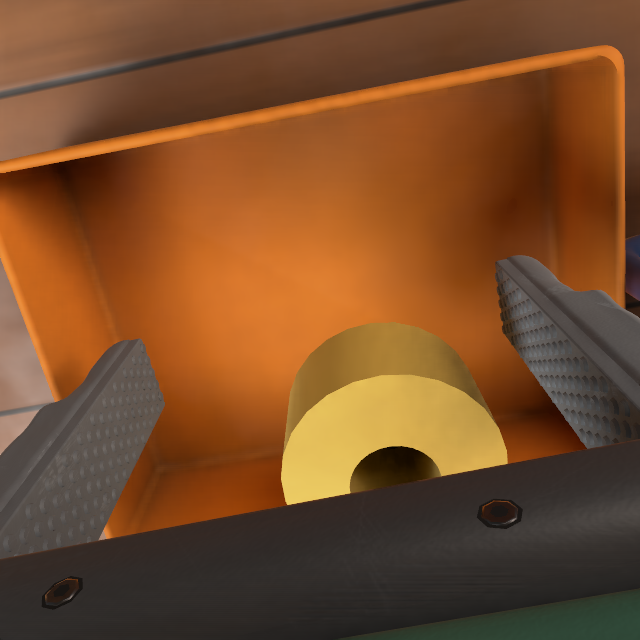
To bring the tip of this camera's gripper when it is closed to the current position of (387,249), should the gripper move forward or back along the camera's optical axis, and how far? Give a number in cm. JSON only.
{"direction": "forward", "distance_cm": 4.3}

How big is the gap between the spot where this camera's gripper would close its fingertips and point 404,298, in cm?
6.0

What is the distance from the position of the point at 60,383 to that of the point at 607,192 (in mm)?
177

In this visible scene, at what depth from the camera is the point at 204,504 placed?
235mm

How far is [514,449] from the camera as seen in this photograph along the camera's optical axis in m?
0.232

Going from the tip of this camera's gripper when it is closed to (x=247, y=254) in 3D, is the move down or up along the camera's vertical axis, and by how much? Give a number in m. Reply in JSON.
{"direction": "up", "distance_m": 0.030}

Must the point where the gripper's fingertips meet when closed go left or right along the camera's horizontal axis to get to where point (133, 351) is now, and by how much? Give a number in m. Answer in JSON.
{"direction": "left", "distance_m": 0.055}

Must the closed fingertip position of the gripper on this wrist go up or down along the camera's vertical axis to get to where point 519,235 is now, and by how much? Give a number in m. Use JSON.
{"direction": "up", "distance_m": 0.036}

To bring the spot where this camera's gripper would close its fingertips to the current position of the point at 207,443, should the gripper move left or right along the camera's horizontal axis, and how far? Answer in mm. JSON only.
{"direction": "left", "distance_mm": 49}

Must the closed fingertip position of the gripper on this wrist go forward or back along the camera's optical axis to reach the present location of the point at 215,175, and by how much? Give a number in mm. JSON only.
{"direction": "forward", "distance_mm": 33}

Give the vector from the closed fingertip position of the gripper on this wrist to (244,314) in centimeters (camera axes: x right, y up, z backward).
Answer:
(-3.0, 0.7, -5.2)

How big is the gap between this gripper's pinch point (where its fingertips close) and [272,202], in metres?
0.063

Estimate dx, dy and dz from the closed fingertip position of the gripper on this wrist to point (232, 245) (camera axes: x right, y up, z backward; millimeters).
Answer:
(-34, 33, -42)

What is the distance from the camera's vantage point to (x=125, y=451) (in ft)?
0.521

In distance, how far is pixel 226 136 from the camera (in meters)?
0.214

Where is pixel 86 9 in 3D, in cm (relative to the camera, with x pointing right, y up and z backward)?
(-7.8, 10.4, -20.3)

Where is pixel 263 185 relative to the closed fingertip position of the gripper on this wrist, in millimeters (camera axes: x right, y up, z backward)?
(-21, 53, -35)

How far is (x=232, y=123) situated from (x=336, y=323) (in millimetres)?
97

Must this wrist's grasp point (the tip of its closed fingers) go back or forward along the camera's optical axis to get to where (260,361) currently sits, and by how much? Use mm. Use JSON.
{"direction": "forward", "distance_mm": 59}
